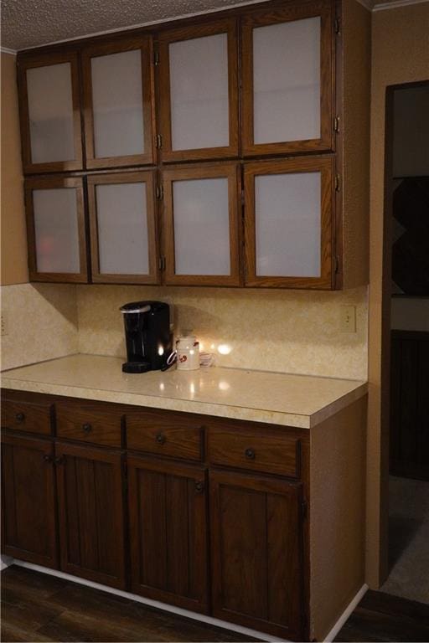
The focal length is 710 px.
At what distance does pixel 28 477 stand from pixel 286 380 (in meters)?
1.24

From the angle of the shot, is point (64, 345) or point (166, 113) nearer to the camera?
point (166, 113)

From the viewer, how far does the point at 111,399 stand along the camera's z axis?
2863 millimetres

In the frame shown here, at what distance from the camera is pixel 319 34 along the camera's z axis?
8.36ft

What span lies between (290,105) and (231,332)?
106cm

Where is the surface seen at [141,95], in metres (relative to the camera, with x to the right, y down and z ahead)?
(-0.31, -0.95, 2.95)

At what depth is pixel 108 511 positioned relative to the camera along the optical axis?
2.95 m

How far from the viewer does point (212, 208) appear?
9.42ft

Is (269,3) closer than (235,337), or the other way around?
(269,3)

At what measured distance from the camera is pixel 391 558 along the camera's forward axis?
3273mm

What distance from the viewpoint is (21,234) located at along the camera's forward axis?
11.1 ft

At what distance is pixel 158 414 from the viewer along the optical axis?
2.77 metres

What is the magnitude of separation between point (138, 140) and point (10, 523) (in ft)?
6.03

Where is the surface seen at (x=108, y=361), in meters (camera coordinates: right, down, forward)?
(-0.53, 0.20, 3.52)

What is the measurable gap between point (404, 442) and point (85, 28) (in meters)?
2.95

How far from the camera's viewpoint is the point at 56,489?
309 centimetres

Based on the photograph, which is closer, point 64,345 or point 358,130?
point 358,130

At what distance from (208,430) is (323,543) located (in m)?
0.59

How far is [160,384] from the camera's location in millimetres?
2943

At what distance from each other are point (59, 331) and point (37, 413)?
623mm

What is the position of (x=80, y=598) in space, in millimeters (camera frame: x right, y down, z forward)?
(-571, 1184, 3023)
